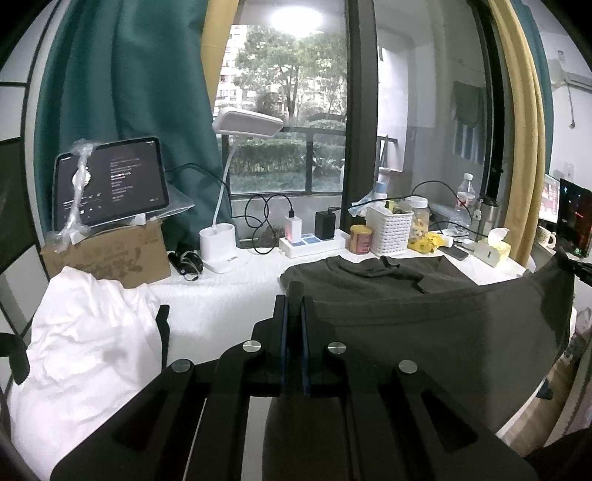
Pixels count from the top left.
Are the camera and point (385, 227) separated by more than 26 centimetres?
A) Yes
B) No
A) Yes
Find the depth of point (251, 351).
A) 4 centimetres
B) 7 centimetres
B) 7 centimetres
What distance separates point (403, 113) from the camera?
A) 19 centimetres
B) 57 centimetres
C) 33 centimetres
B) 57 centimetres
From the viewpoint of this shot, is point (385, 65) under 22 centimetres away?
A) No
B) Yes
A) No
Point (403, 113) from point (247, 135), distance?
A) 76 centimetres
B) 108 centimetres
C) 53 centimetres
C) 53 centimetres
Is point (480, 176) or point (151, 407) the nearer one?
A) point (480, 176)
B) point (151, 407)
B) point (151, 407)
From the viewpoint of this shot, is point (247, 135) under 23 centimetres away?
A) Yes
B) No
B) No
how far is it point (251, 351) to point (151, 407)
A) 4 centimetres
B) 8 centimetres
A) 4 centimetres
